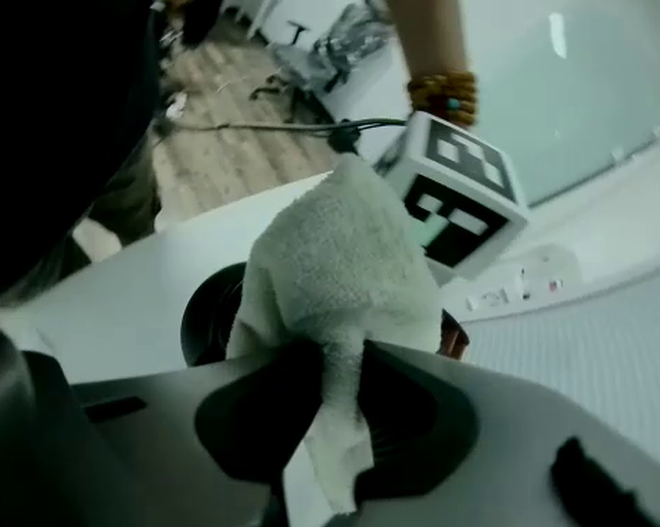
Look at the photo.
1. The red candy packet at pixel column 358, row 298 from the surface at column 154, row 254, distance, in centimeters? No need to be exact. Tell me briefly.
No red candy packet in view, so I can't say.
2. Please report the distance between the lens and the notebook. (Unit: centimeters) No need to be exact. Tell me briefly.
There isn't a notebook in this view.
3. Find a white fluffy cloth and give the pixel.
column 337, row 253
